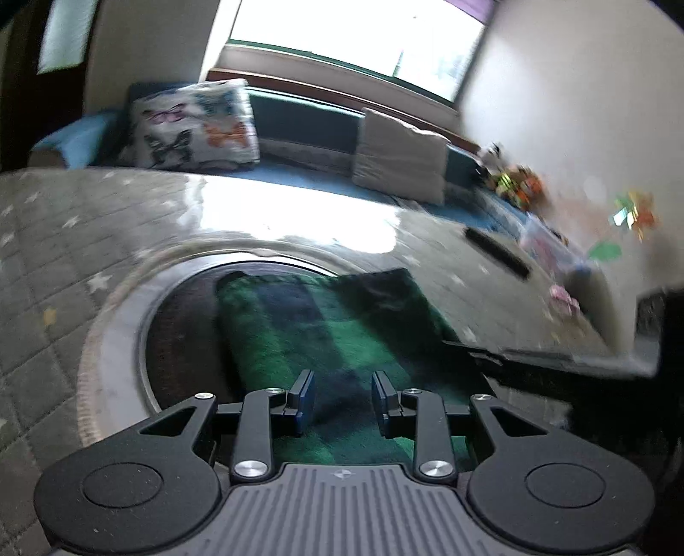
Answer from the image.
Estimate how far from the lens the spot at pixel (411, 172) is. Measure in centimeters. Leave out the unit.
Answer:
178.0
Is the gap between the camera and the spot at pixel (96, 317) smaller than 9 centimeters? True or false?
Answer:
false
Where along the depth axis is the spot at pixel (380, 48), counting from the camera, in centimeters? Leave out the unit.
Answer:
204.1
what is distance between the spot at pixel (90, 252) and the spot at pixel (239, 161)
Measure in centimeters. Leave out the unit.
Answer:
129.8
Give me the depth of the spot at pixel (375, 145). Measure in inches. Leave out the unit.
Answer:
66.8
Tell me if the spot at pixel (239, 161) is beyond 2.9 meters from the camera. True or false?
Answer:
false
